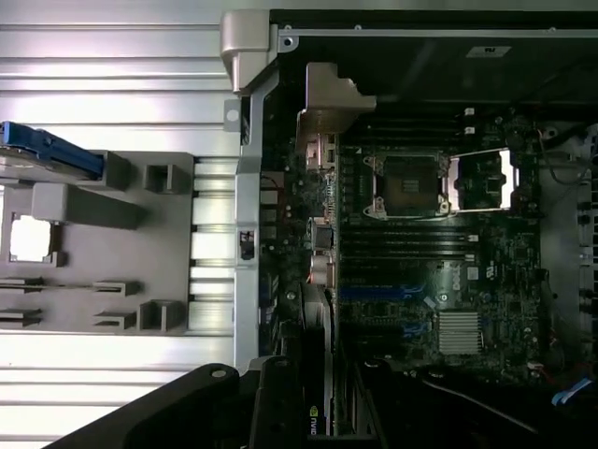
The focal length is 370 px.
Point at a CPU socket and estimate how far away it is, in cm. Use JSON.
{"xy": [407, 184], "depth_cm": 40.3}
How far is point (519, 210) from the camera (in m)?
0.40
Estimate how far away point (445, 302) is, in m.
0.40
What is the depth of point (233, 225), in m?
0.42
